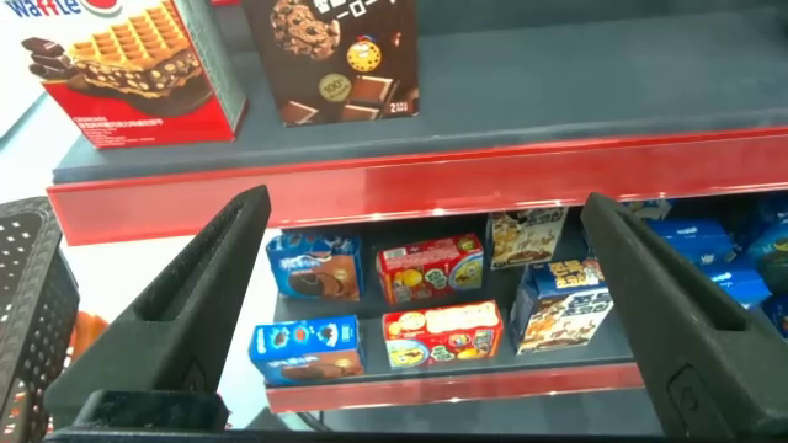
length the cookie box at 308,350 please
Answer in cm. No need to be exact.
Around 12 cm long.
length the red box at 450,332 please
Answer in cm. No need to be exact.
Around 14 cm long.
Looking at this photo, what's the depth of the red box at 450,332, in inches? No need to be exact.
The depth is 18 in.
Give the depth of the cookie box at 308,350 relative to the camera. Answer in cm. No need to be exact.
Maybe 46 cm.
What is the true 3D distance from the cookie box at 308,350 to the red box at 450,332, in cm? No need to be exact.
Approximately 16 cm.
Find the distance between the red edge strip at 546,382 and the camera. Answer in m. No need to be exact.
I'd say 0.51 m.
